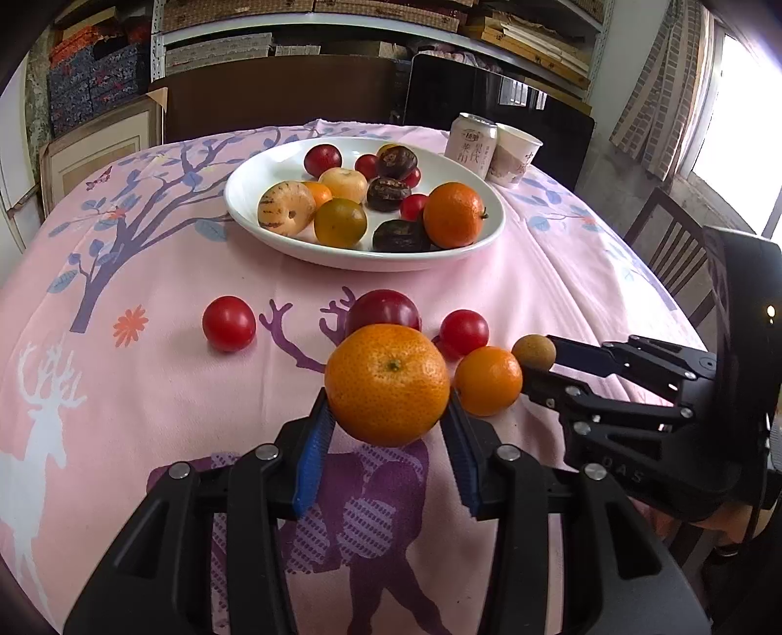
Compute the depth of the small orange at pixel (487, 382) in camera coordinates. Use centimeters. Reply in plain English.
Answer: Along the camera's viewing axis, the small orange at pixel (487, 382) is 13.9 centimeters out.
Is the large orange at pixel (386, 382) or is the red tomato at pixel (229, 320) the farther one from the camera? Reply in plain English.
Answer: In terms of distance to the camera, between the large orange at pixel (386, 382) and the red tomato at pixel (229, 320) the larger belongs to the red tomato.
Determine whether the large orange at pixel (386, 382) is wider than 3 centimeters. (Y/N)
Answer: Y
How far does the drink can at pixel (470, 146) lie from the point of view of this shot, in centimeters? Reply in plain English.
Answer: The range from the camera to the drink can at pixel (470, 146) is 32.6 centimeters.
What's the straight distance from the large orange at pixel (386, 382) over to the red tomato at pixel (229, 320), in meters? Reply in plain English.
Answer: In the real scene, the large orange at pixel (386, 382) and the red tomato at pixel (229, 320) are separated by 0.095 meters, point to point.
